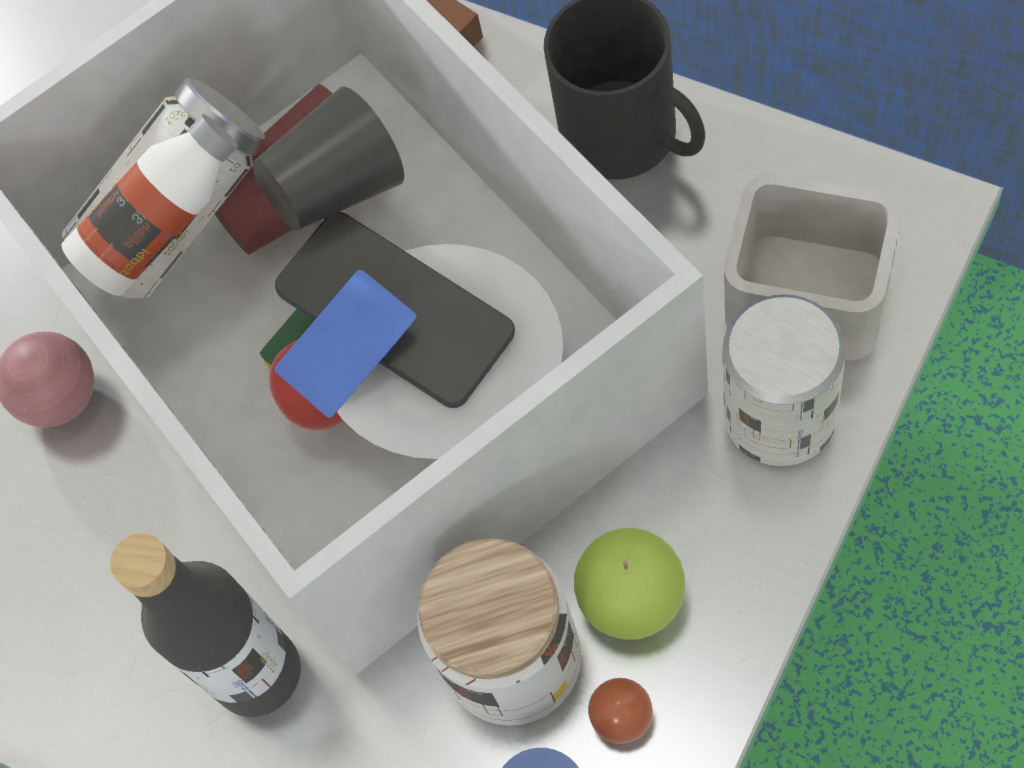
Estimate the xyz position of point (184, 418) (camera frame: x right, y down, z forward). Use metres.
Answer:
(-0.229, 0.024, 1.148)

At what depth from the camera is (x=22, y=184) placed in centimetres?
112.1

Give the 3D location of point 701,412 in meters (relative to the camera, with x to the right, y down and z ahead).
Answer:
(0.127, 0.019, 1.104)

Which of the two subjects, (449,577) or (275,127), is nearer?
(449,577)

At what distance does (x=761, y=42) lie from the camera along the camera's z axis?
5.567 ft

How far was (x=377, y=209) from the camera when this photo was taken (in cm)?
119.9

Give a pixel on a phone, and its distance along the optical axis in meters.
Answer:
(441, 307), 1.067 meters

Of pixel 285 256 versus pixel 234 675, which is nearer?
pixel 234 675

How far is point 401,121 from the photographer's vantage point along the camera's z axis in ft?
4.029

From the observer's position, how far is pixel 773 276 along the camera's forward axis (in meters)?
1.136

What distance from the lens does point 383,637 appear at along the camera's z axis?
1043mm

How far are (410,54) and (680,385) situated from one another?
30.0cm

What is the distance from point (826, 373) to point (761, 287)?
95 millimetres

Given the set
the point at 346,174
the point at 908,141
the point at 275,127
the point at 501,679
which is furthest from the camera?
the point at 908,141

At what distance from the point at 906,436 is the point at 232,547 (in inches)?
35.74

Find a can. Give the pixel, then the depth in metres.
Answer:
(782, 379), 0.987 metres

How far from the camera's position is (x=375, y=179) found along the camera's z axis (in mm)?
1067

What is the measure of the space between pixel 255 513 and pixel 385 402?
0.132 m

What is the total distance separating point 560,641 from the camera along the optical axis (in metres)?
0.948
